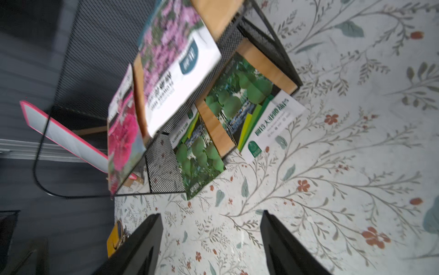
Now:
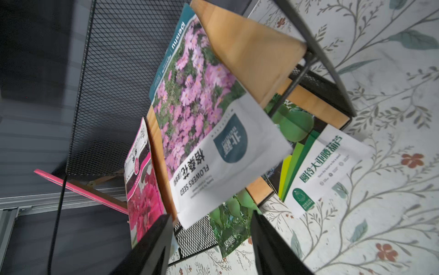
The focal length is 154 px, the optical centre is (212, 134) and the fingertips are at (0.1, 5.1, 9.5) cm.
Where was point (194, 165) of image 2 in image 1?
[163, 84]
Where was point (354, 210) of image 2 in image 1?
[289, 157]
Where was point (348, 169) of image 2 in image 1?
[288, 123]
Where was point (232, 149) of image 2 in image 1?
[189, 65]
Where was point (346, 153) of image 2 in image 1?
[289, 111]
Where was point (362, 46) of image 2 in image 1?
[317, 31]
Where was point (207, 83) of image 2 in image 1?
[181, 22]
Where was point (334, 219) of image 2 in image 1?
[274, 165]
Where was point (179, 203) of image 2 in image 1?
[150, 118]
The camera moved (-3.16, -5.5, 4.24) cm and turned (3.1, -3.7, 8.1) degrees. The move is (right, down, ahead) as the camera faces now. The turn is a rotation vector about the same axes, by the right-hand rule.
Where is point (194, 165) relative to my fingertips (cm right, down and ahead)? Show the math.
Match in image 1: (163, 84)
Lens distortion: small, but non-square pixels can throw off triangulation
Depth ≈ 12.5 cm
Right of the camera ≈ -1.5 cm
Down from the camera ≈ 2.3 cm
From the fingertips = (right, down, depth) − fingertips = (-1.5, 2.3, 12.5) − (0.1, 5.1, 9.5) = (-1.6, -2.8, 3.0) cm
Would closing now pinch that exact spot? no
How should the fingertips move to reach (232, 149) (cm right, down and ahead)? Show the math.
Match in image 1: (189, 65)
Lens distortion: small, but non-square pixels can throw off triangulation
Depth ≈ 9.7 cm
Right of the camera = (x − centre x) × depth ÷ focal length = (232 − 212) × 9.7 ÷ 154 = 1.3 cm
Down from the camera = (y − centre y) × depth ÷ focal length = (149 − 134) × 9.7 ÷ 154 = 0.9 cm
From the fingertips = (right, down, depth) − fingertips = (1.3, 0.9, 9.7) − (0.1, 5.1, 9.5) = (1.2, -4.2, 0.2) cm
Would closing now pinch that exact spot? no
